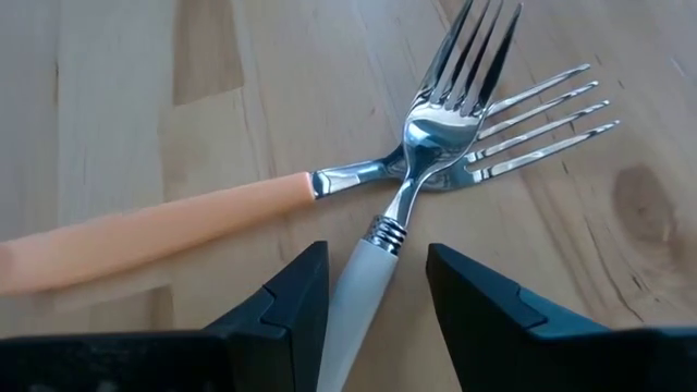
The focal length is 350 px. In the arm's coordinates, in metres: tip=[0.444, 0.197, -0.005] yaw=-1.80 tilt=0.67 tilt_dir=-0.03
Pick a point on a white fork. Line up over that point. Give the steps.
White fork: at (370, 285)
Spot straight below the gripper: (389, 255)
Offset right in the image ≈ -0.005 m
Offset up in the image ≈ -0.009 m
Image right, in the arm's axes = (cos(yaw), sin(yaw)) = (cos(-1.80), sin(-1.80)) = (-0.227, -0.974)
Image up, in the arm's axes = (-sin(yaw), cos(yaw)) = (0.974, -0.227)
Move = offset right × image right + offset up × image up = -0.005 × (-0.227, -0.974) + (-0.009) × (0.974, -0.227) = (-0.008, 0.007) m
New position = tip + move = (0.444, 0.197) + (-0.008, 0.007) = (0.436, 0.204) m
Length of the move = √((-0.008)² + 0.007²) = 0.011 m
Lined up before moving (within 0.02 m)? 0.011 < 0.02, so yes
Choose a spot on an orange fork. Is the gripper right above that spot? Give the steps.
Orange fork: at (163, 231)
Spot straight below the gripper: (389, 255)
Offset right in the image ≈ -0.069 m
Offset up in the image ≈ 0.007 m
Image right, in the arm's axes = (cos(yaw), sin(yaw)) = (cos(-1.80), sin(-1.80)) = (-0.227, -0.974)
Image up, in the arm's axes = (-sin(yaw), cos(yaw)) = (0.974, -0.227)
Move = offset right × image right + offset up × image up = -0.069 × (-0.227, -0.974) + 0.007 × (0.974, -0.227) = (0.022, 0.066) m
New position = tip + move = (0.444, 0.197) + (0.022, 0.066) = (0.466, 0.263) m
Length of the move = √(0.022² + 0.066²) = 0.070 m
Lined up (within 0.02 m)? 0.070 ≥ 0.02, so no
